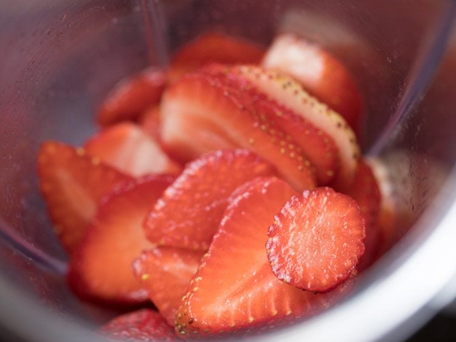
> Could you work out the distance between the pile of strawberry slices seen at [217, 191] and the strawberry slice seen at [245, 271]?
0.023 meters
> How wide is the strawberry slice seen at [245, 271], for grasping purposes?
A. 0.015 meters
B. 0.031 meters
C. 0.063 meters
B.
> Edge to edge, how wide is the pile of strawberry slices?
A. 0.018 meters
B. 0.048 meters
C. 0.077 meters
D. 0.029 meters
C.
